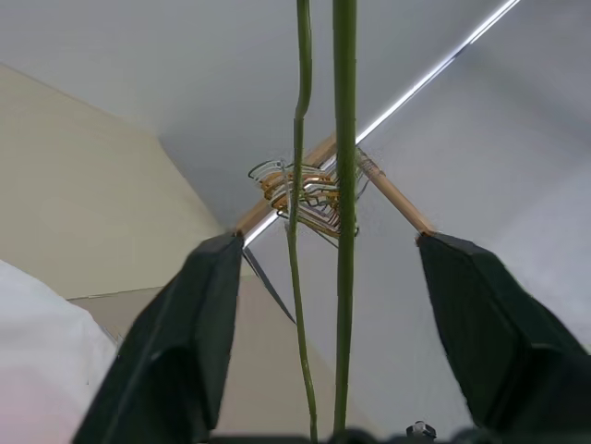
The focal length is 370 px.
(1) The surface at (x=105, y=237) — depth? Tell me briefly.
Solution: The range from the camera to the surface at (x=105, y=237) is 417 millimeters.
(2) Say how far the surface at (x=500, y=312) is from the surface at (x=16, y=375). Tell me briefly.
Solution: The distance from the surface at (x=500, y=312) to the surface at (x=16, y=375) is 282 millimeters.
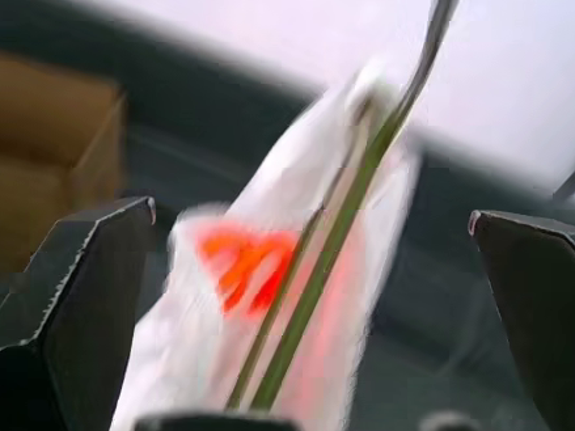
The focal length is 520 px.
(3) The surface at (x=66, y=274) — depth? Tell me briefly.
Solution: The range from the camera to the surface at (x=66, y=274) is 66 millimeters.
(4) Say how far the surface at (x=98, y=413) is from the surface at (x=134, y=214). Tell me briefly.
Solution: The distance from the surface at (x=98, y=413) to the surface at (x=134, y=214) is 33 millimeters.
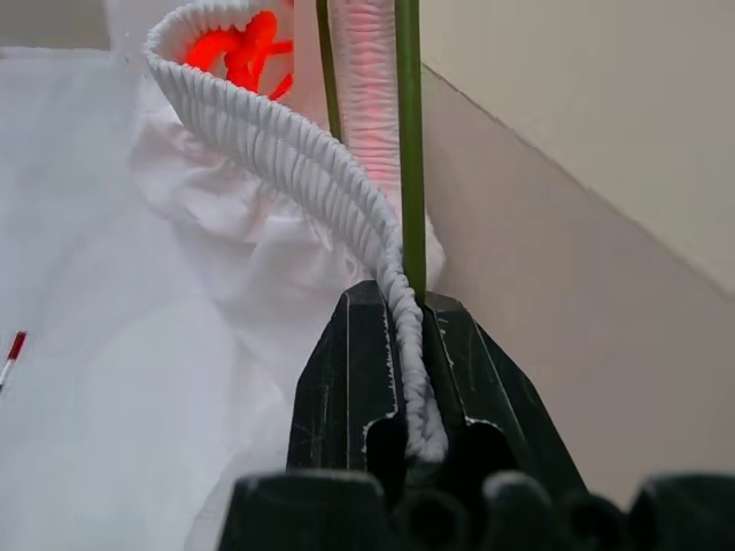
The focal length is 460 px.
(5) The surface at (x=248, y=59) — depth? Tell me briefly.
Solution: The range from the camera to the surface at (x=248, y=59) is 135 millimeters.
(6) Say how far the surface at (x=703, y=529) is from the surface at (x=518, y=147). Tell me briefly.
Solution: The distance from the surface at (x=703, y=529) to the surface at (x=518, y=147) is 262 millimeters.
